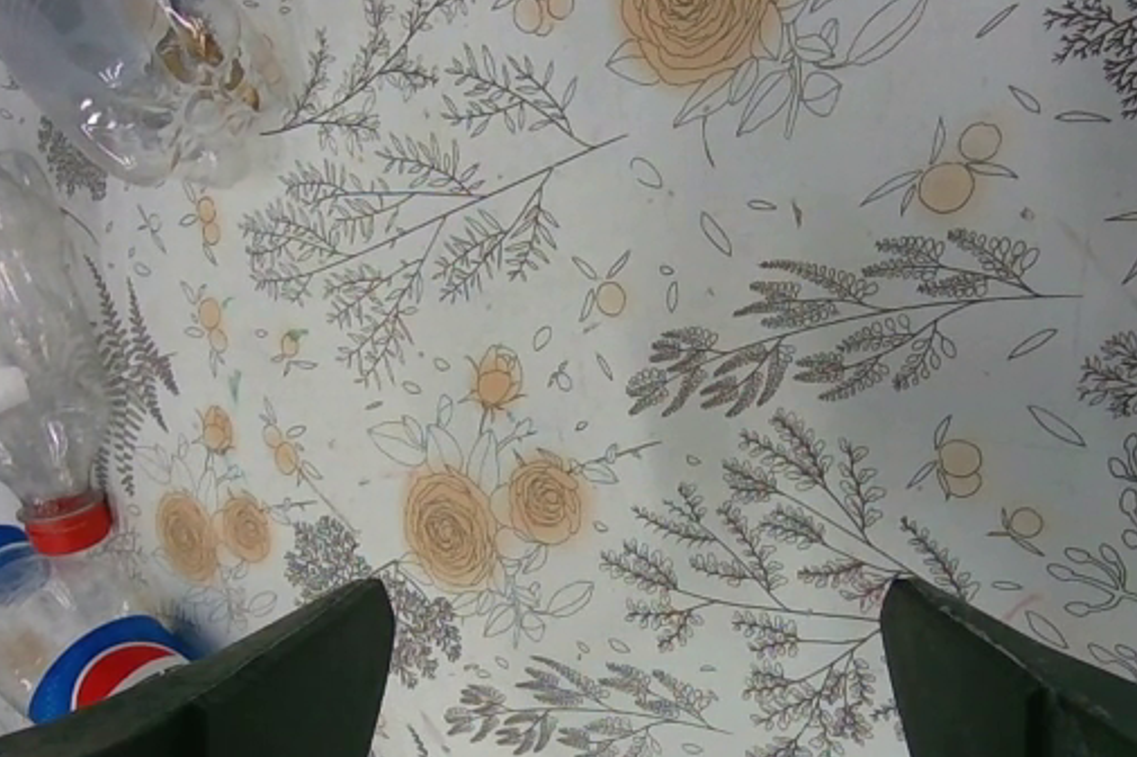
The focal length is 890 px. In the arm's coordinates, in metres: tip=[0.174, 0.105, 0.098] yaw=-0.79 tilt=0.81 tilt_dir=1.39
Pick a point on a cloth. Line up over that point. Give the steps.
Cloth: pixel (633, 604)
Going straight down, the gripper lands at: (815, 496)
Offset right in the picture ≈ -0.054 m
Offset up in the picture ≈ -0.039 m
Picture right, in the arm's axes = (cos(yaw), sin(yaw)) = (cos(-0.79), sin(-0.79)) = (0.704, -0.710)
Picture up, in the arm's axes = (-sin(yaw), cos(yaw)) = (0.710, 0.704)
Move = offset right × picture right + offset up × picture up = -0.054 × (0.704, -0.710) + (-0.039) × (0.710, 0.704) = (-0.066, 0.011) m
New position = tip + move = (0.174, 0.105) + (-0.066, 0.011) = (0.108, 0.116) m
Distance to move = √((-0.066)² + 0.011²) = 0.067 m
Lined up already (within 0.02 m)? 0.067 ≥ 0.02, so no
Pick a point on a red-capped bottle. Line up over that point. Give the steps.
Red-capped bottle: pixel (3, 413)
Going straight down, the gripper lands at: (815, 496)
Offset right in the picture ≈ -0.300 m
Offset up in the picture ≈ 0.009 m
Picture right, in the arm's axes = (cos(yaw), sin(yaw)) = (cos(-0.79), sin(-0.79)) = (0.704, -0.710)
Picture up, in the arm's axes = (-sin(yaw), cos(yaw)) = (0.710, 0.704)
Move = offset right × picture right + offset up × picture up = -0.300 × (0.704, -0.710) + 0.009 × (0.710, 0.704) = (-0.205, 0.219) m
New position = tip + move = (0.174, 0.105) + (-0.205, 0.219) = (-0.031, 0.324) m
Distance to move = √((-0.205)² + 0.219²) = 0.300 m
Lined up already (within 0.02 m)? 0.300 ≥ 0.02, so no
